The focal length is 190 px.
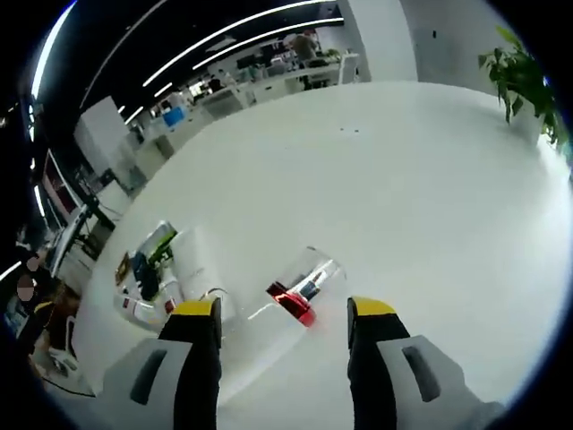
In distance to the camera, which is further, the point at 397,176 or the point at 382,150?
the point at 382,150

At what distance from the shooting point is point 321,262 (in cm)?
13.7

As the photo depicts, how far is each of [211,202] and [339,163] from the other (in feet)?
0.712

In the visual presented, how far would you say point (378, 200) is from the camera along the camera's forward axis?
19.8 cm

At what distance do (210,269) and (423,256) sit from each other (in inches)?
8.21

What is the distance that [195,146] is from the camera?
0.656 m

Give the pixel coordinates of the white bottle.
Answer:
[286,309]

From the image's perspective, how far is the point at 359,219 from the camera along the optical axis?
19.0 cm

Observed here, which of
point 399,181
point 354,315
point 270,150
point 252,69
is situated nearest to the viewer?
point 354,315

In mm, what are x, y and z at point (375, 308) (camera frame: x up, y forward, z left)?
(-47, 81, -47)

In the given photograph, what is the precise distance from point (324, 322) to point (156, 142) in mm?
3730

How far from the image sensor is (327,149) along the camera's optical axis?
307 mm

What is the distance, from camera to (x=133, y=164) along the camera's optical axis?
9.696 ft

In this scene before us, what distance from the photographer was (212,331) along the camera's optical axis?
0.069m

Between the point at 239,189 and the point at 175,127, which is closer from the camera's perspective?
the point at 239,189

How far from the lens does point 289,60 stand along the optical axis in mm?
3151

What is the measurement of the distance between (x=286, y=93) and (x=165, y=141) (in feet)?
7.310

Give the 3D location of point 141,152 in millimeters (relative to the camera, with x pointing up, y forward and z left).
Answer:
(1164, 2643, 2601)
